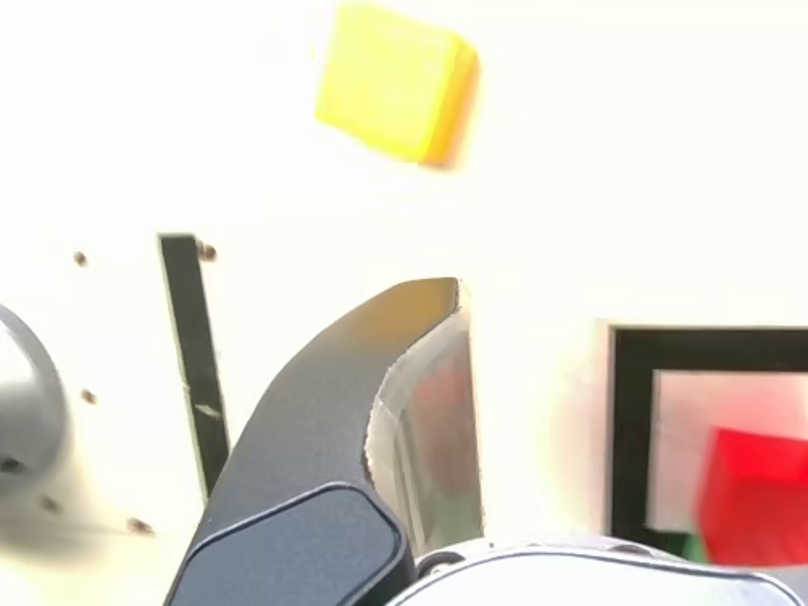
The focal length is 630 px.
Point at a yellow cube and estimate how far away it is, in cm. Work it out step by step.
Position in the image: (399, 73)
Edges: (377, 146), (412, 21)
Span in pixels = √((412 - 377)² + (146 - 21)²) = 130 px
Actual span ≈ 3.9 cm
Distance = focal length · actual span / span in pixels = 630 · 3.9 / 130 = 18.9 cm
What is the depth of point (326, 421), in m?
0.08
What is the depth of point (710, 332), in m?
0.24
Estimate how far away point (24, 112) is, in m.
0.27
